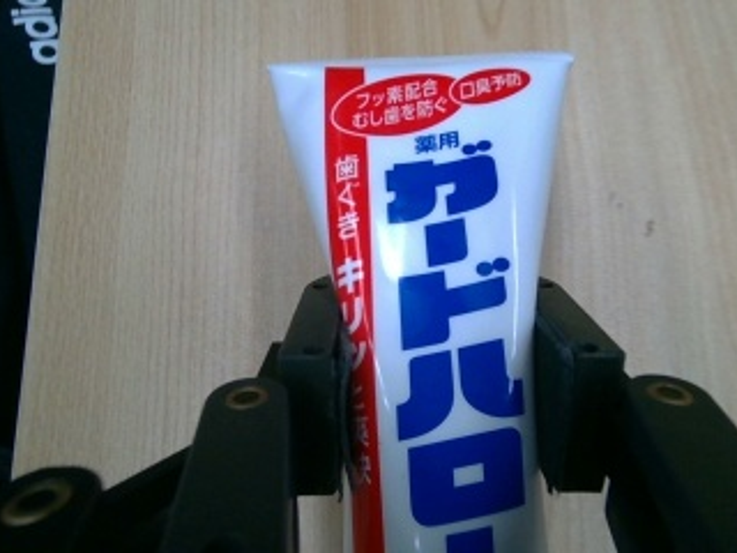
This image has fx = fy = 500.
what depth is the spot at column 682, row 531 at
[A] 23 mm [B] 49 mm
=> B
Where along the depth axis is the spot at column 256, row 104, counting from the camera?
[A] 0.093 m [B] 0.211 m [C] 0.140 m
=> C
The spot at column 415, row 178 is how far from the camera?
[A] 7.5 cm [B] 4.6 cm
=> A
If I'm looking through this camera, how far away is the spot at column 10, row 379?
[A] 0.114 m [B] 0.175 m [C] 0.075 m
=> B
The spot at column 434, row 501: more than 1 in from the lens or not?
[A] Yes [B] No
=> A
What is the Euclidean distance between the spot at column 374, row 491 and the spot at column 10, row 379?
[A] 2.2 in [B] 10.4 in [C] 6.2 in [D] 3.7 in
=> C
